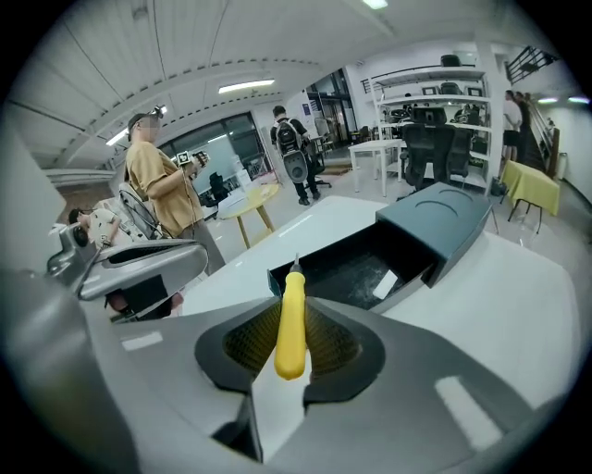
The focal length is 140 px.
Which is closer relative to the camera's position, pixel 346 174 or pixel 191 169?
pixel 191 169

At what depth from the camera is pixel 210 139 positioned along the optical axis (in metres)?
3.32

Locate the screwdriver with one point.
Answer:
(290,309)

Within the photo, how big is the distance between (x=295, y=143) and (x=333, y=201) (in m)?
1.76

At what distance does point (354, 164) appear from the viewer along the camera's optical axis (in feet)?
6.56

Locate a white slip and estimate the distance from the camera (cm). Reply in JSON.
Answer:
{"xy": [388, 284], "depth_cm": 18.9}

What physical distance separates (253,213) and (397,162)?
134.30 inches

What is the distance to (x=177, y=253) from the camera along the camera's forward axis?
88 millimetres

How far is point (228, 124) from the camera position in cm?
342.6

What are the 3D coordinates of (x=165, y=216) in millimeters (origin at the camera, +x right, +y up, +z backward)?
(-786, 91, -663)

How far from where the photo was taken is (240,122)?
357.8 centimetres

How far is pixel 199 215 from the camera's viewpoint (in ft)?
2.71

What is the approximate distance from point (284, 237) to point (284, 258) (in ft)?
0.28

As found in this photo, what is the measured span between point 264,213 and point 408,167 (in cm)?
156.5

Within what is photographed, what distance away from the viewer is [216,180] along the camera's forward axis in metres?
3.57

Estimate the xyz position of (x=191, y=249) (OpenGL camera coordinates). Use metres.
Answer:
(-0.084, -0.015, -0.098)

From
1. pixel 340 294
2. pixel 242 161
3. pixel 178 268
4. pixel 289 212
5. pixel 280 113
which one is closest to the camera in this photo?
pixel 178 268

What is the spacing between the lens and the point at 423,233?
160mm

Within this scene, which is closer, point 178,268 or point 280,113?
point 178,268
